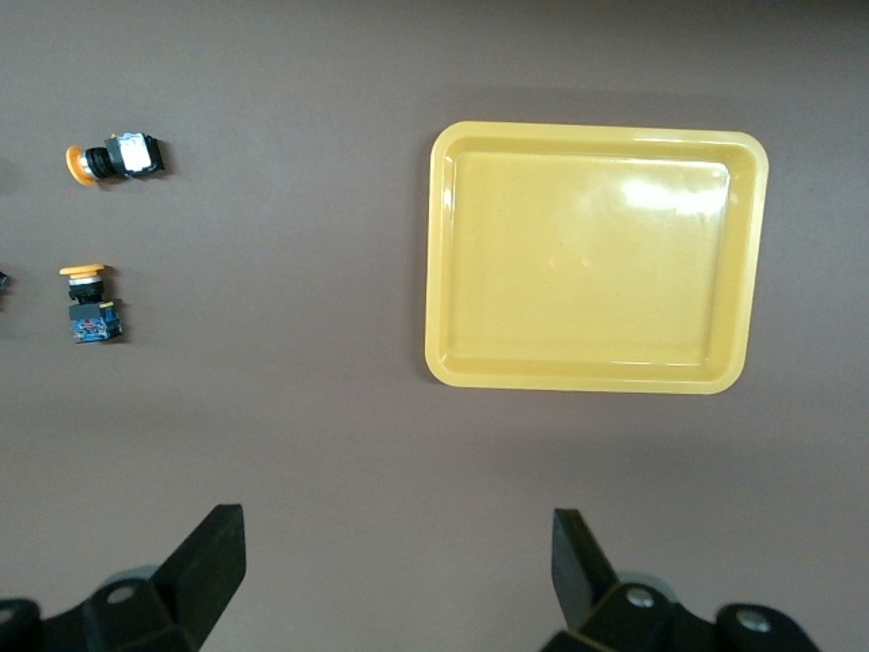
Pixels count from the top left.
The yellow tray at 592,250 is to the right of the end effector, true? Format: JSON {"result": true}
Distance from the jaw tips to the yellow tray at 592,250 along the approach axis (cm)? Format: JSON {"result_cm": 40.0}
